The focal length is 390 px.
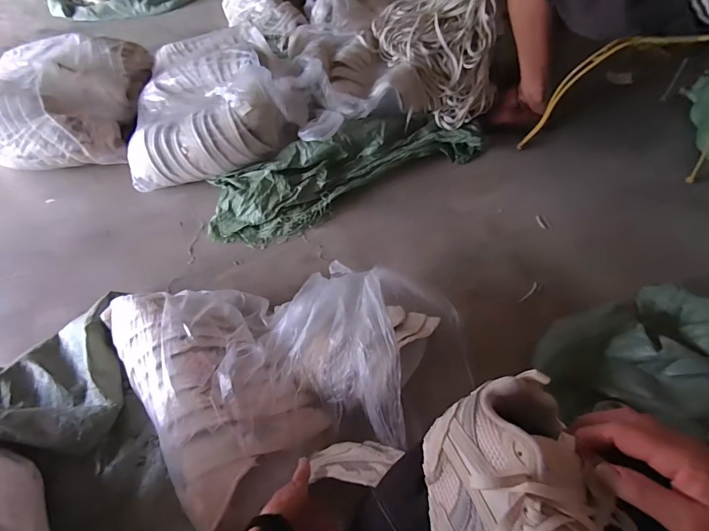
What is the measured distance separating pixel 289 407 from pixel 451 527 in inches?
14.92

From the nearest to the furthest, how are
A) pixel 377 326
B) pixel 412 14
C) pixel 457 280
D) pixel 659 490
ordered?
pixel 659 490, pixel 377 326, pixel 457 280, pixel 412 14

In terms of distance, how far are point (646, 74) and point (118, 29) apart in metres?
1.892

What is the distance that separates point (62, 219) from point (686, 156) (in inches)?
76.55

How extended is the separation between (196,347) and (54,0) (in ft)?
5.415

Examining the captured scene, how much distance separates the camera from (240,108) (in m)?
0.885

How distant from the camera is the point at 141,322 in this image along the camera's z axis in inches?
25.75

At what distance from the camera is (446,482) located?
323mm

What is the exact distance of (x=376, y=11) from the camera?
44.40 inches

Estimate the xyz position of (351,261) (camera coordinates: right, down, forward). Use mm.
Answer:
(-13, -9, 917)

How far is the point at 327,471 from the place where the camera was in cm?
53.6

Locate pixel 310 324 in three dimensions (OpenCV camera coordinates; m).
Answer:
(-0.079, 0.101, 0.654)

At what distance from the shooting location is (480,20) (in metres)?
1.090

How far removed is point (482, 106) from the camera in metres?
1.149

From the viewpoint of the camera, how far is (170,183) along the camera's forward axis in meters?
0.975

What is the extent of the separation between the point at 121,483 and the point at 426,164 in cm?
104.3

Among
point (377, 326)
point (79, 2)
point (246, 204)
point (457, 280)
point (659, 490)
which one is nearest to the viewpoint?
point (659, 490)

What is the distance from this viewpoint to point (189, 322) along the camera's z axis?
65.1 centimetres

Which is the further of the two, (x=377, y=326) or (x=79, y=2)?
(x=79, y=2)

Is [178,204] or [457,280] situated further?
[178,204]

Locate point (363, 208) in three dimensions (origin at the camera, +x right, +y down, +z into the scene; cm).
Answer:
(1.8, -15.0, 103.3)

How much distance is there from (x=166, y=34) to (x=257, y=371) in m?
1.497

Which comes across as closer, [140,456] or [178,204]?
[140,456]
